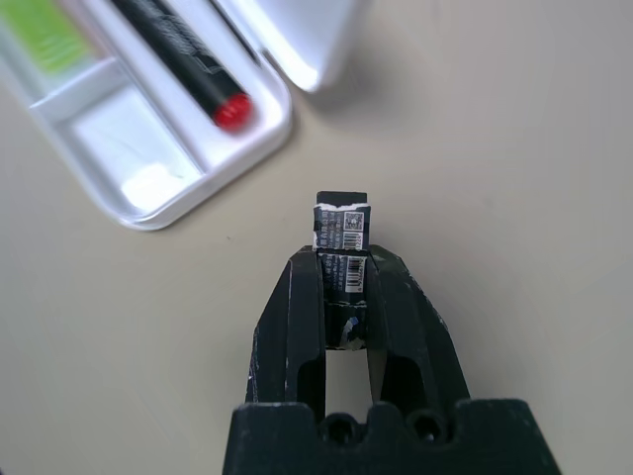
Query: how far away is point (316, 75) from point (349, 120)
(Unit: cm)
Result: about 3.5 cm
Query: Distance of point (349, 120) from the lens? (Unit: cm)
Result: about 17.9 cm
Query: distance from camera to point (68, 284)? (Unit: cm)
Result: about 15.5 cm
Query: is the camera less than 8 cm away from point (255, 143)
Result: nope
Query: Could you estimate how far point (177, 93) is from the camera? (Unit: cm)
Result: about 16.6 cm
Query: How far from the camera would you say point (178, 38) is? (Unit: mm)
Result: about 158 mm
